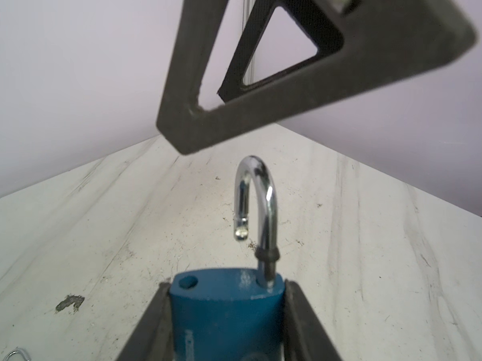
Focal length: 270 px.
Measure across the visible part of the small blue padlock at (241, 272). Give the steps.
Physical span ≈ 3.3 cm
Edges: (181, 272), (276, 272)
Span in the image = 276 − 181 = 95 px
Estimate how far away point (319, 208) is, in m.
0.49
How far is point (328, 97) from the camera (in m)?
0.07
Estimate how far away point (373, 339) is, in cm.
31.8
